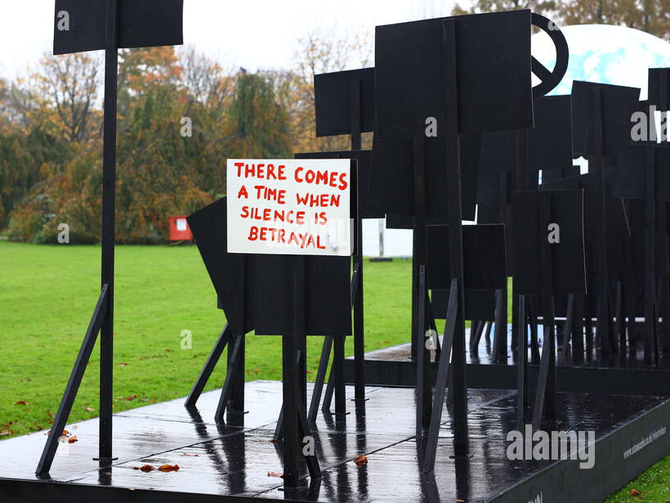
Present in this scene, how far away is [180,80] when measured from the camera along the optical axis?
2540 inches

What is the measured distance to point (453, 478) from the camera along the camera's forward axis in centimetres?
651

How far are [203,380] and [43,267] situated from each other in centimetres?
2366

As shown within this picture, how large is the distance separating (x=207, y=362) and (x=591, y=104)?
488 cm

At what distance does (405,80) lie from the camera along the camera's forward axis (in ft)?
23.9

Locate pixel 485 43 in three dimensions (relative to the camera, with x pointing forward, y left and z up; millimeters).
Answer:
(7104, -912, 1255)

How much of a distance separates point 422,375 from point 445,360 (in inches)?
45.5

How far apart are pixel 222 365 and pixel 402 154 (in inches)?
320

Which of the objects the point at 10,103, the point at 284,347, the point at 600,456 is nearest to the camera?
the point at 284,347

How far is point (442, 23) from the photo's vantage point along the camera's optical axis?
7.08m

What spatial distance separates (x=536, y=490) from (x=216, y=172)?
3935 centimetres

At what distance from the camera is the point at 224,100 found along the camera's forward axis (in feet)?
197

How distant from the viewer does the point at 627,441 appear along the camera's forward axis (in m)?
8.34

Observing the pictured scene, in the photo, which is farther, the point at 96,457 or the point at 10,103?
the point at 10,103

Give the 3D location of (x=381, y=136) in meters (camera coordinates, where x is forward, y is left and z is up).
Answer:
(7.42, -0.29, 0.73)

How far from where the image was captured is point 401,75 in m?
7.27

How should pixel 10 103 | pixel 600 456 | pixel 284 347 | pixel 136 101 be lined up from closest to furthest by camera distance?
pixel 284 347, pixel 600 456, pixel 136 101, pixel 10 103

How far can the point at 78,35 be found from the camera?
7309 mm

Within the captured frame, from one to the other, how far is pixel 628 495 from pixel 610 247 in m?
4.67

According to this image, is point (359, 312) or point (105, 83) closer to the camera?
point (105, 83)

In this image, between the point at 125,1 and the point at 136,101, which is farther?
the point at 136,101

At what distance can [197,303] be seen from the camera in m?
23.2

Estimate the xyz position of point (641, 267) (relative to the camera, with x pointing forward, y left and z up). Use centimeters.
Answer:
(1254, -328, -17)
